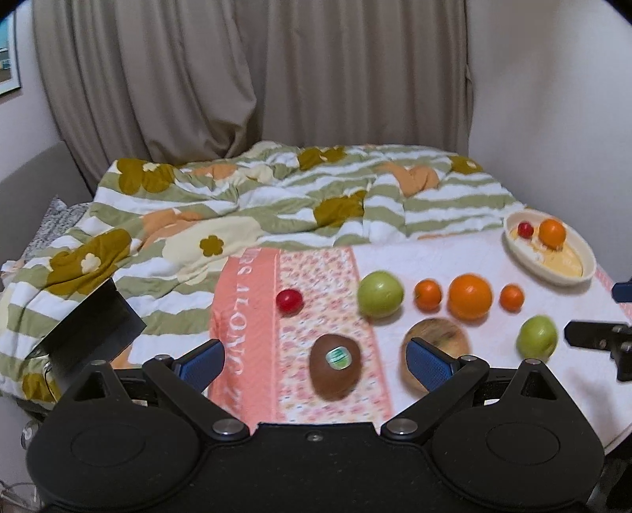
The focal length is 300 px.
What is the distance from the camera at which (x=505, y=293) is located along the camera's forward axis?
0.334 m

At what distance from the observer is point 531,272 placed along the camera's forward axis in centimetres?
38.5

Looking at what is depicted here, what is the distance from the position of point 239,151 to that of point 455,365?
148.4cm

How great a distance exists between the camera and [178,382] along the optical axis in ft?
0.264

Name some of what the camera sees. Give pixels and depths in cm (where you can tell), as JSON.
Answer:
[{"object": "black box", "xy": [91, 332], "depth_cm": 58.8}, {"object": "cream bowl", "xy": [585, 264]}, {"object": "red cherry tomato", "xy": [289, 301], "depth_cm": 35.5}, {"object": "green-striped floral duvet", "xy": [277, 205], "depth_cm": 90.9}, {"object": "brownish apple", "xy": [335, 381], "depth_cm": 26.4}, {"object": "cloth-covered table", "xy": [395, 253], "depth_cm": 43.9}]

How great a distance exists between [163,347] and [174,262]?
0.830 feet

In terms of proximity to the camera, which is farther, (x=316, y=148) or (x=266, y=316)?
(x=316, y=148)

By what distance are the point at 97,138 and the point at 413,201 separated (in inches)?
60.74

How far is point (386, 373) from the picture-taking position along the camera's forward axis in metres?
0.294

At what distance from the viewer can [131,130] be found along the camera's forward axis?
1.116 meters

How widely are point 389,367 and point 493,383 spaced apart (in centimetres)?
22.3

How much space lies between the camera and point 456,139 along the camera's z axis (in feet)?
4.450

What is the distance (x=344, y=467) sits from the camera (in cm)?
5.0

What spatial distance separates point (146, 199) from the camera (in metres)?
0.906

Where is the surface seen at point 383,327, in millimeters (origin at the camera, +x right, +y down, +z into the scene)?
(78, 61, 339)

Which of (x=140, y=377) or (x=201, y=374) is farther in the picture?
(x=201, y=374)

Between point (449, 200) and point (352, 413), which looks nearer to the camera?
point (352, 413)

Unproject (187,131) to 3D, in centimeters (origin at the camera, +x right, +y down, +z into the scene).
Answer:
(-60.3, -67.1, 116.6)
